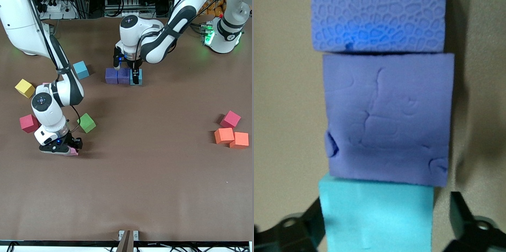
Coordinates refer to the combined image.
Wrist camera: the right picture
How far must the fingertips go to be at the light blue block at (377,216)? ~2.2 inches.
